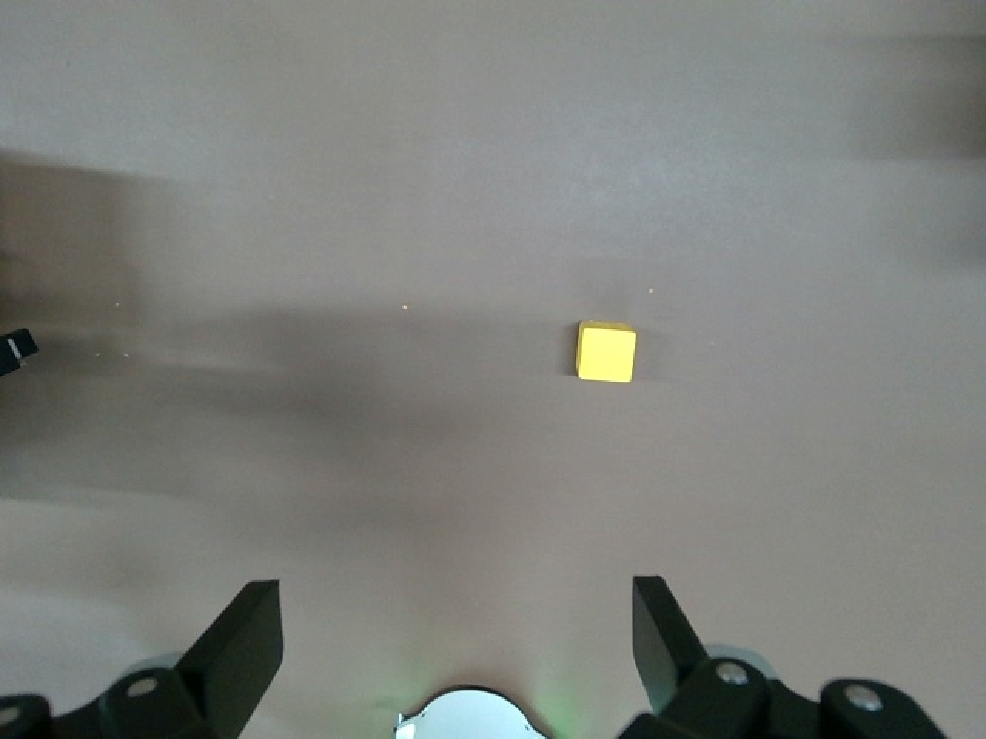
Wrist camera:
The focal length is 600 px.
how far sideways is the block from the tool tip
Answer:
11.6 centimeters right.
how much further does the gripper need to advance to be level with the block
Answer:
~39.7 centimeters.
In its own camera frame, must the tool tip rise or drop to point straight at the block?
Answer:
Up.
